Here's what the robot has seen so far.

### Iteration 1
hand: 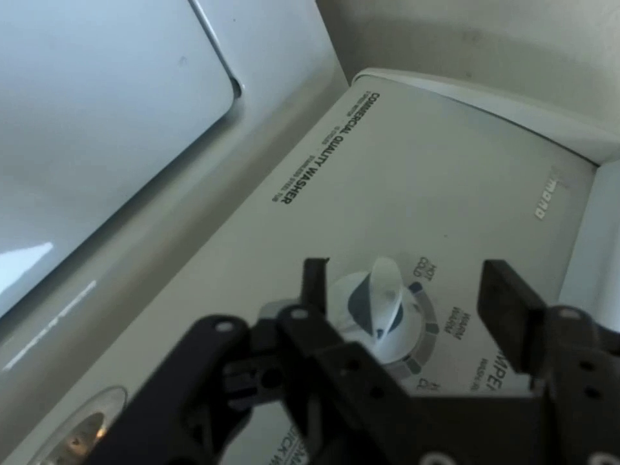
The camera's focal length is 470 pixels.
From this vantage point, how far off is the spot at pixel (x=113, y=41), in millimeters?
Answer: 197 mm
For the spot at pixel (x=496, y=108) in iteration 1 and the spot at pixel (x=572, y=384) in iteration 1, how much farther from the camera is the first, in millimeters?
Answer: 173 mm

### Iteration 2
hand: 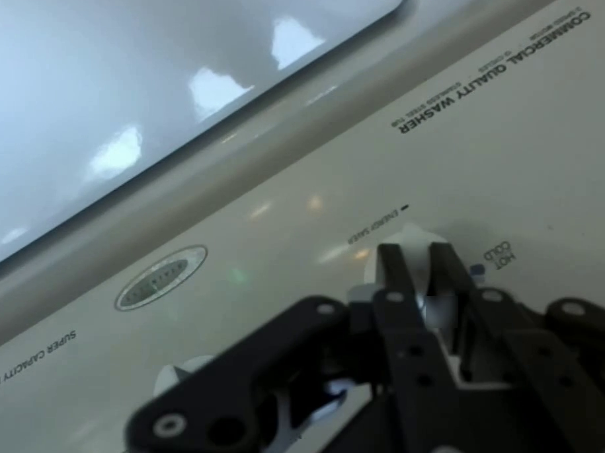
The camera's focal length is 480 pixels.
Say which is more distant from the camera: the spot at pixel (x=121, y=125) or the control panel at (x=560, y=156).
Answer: the spot at pixel (x=121, y=125)
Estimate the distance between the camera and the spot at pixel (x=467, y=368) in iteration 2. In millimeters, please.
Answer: 128 mm
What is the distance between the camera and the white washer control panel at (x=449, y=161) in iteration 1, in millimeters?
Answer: 243 mm
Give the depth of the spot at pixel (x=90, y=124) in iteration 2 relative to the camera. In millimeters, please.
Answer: 224 mm
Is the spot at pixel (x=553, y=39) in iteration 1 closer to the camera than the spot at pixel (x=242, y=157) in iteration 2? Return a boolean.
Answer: false
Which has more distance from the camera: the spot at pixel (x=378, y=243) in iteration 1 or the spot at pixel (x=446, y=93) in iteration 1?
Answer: the spot at pixel (x=446, y=93) in iteration 1
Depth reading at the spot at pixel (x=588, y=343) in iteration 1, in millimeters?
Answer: 106 mm
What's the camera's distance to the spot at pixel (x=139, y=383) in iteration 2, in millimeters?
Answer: 207 mm
